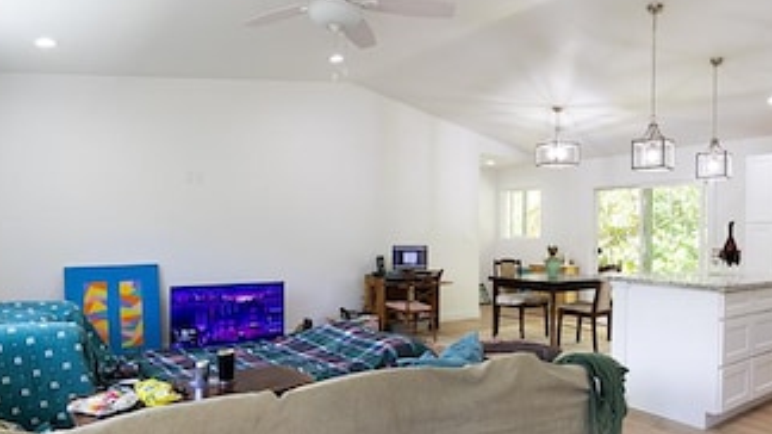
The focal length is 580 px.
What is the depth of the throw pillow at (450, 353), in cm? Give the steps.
Edges: (398, 366), (480, 338)
Real size: about 38.3 cm
Apparent size = sqrt((480 - 398)^2 + (366 - 338)^2) = 87 px
Distance from the camera = focal length * real size / apparent size = 580 * 38.3 / 87 = 255.3 cm
